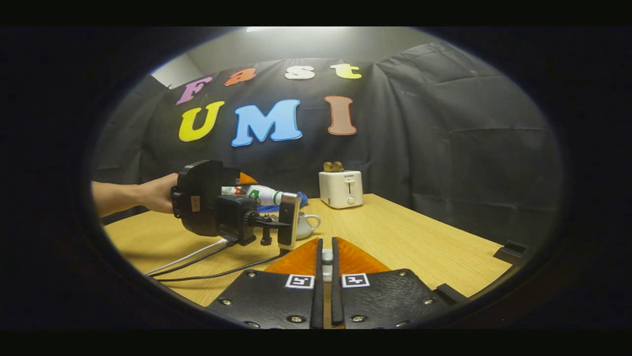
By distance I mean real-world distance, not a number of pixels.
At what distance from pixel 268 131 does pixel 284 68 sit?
596mm

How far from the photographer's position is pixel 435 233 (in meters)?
0.26

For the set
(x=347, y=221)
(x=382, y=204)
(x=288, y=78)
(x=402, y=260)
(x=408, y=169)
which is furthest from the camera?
(x=288, y=78)

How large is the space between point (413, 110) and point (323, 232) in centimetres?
78.9

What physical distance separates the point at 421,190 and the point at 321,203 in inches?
19.28

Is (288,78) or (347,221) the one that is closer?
(347,221)

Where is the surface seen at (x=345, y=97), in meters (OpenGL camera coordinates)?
(0.162, 0.550, -0.773)

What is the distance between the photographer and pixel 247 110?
0.72 meters

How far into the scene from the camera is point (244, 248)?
28.7 centimetres

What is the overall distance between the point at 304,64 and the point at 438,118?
3.050ft

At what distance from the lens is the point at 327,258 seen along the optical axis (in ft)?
0.34

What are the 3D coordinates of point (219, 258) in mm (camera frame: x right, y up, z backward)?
(-187, -168, -228)

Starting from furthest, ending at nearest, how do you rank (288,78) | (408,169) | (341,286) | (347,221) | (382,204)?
1. (288,78)
2. (408,169)
3. (382,204)
4. (347,221)
5. (341,286)

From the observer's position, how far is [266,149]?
0.72m

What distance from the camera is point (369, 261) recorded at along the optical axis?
0.09 m

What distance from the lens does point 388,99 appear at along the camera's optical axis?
0.73m

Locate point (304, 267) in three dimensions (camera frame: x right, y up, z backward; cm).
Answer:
(-0.8, -6.2, -8.8)

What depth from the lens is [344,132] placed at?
772mm

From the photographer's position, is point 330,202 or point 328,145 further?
point 328,145

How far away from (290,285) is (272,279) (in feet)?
0.04

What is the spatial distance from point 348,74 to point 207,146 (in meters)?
1.00

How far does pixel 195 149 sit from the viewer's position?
2.223 ft
